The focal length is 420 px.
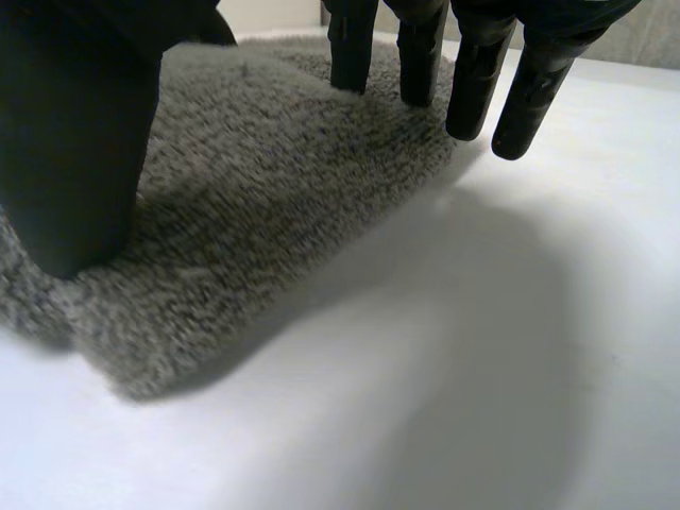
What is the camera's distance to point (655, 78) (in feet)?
1.53

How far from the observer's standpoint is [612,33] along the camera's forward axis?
51.7 centimetres

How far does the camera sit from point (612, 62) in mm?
524

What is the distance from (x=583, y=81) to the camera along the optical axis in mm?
465

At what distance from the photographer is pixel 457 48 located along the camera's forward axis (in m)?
0.64

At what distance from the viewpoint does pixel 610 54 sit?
1.731 ft

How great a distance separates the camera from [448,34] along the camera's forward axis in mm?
671
